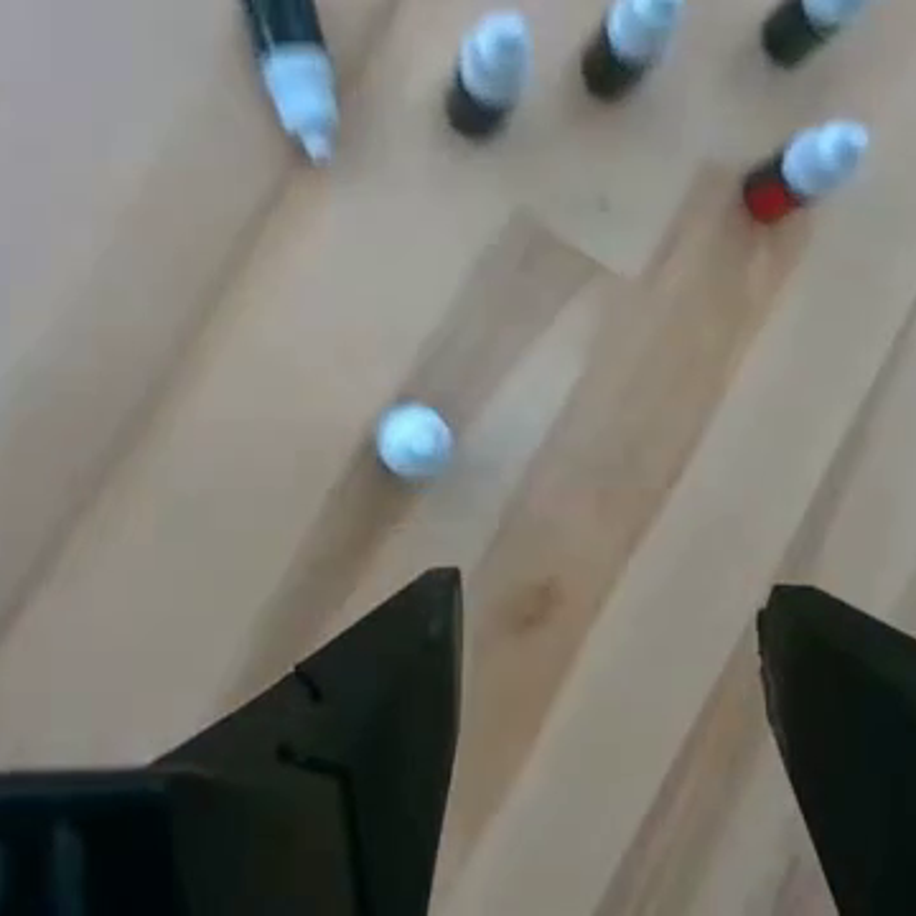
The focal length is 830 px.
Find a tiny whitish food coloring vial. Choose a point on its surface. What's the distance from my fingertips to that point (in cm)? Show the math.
Where the fingertips would meet: pixel (623, 609), depth ≈ 11.0 cm
Tiny whitish food coloring vial: pixel (497, 49), depth ≈ 19.6 cm
Forward = object depth - fingertip depth = 19.6 - 11.0 = 8.6 cm
Right of the fingertips ≈ -2.2 cm
Down from the fingertips ≈ -11.8 cm
Total distance = √(forward² + right² + down²) = √(8.6² + (-2.2)² + (-11.8)²) = 14.8 cm
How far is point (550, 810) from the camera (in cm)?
24.8
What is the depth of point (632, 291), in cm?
25.0
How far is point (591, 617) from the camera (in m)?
0.249
